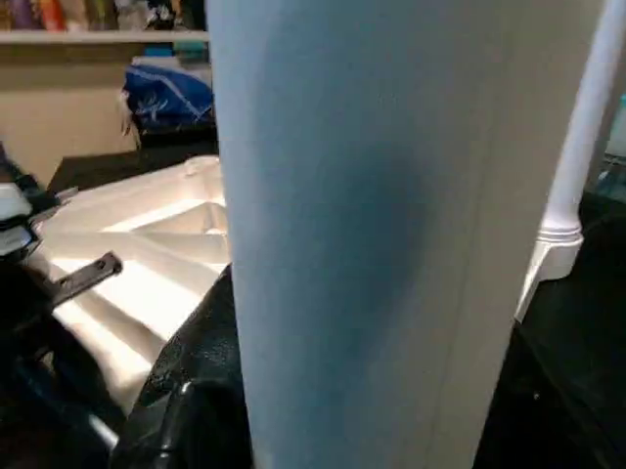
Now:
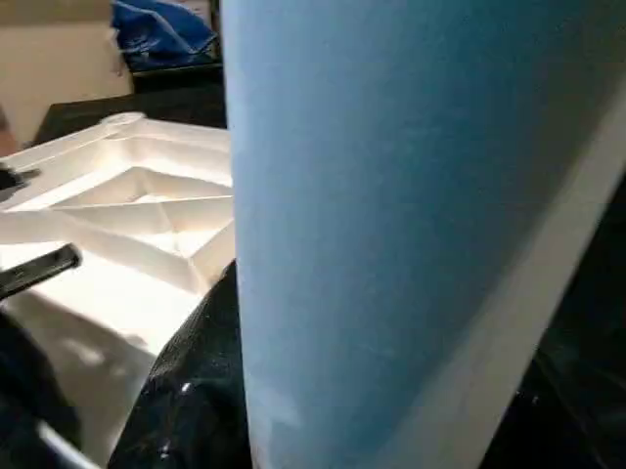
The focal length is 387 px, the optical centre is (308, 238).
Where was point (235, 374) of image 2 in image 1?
on the gripper
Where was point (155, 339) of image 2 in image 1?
hidden
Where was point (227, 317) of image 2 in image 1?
on the gripper
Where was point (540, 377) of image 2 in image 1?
on the gripper
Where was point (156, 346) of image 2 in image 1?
hidden
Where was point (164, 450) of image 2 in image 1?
on the gripper
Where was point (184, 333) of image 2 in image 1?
on the gripper
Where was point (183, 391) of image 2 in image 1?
on the gripper
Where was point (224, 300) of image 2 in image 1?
on the gripper
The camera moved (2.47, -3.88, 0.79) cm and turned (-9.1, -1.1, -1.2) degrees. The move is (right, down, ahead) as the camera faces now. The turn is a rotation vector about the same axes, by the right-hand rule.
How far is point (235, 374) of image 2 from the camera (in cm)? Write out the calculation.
Same point in image 1: it moves with the camera, so can't triangulate
Depth by eye ≈ 6.6 cm
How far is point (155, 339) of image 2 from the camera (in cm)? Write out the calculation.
Same point in image 1: hidden, so can't triangulate
Depth by eye ≈ 24.8 cm
